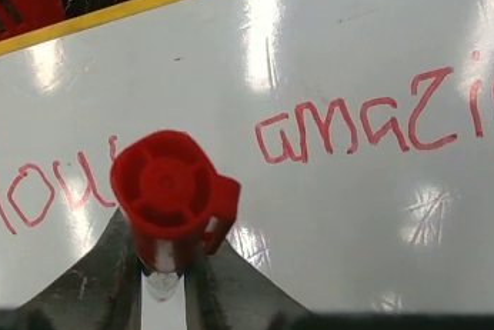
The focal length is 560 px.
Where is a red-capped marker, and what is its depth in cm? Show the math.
Pixel: (179, 206)
Edges: (128, 221), (219, 175)
Apparent span = sqrt((219 - 128)^2 + (221 - 175)^2) = 102 px
Actual span ≈ 1.3 cm
Distance from the camera = focal length * actual span / apparent span = 560 * 1.3 / 102 = 7.1 cm
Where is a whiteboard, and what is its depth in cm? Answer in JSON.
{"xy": [407, 96], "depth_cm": 20.6}
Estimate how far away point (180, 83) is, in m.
0.227
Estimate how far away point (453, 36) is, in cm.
20.0
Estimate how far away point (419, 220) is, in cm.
21.0
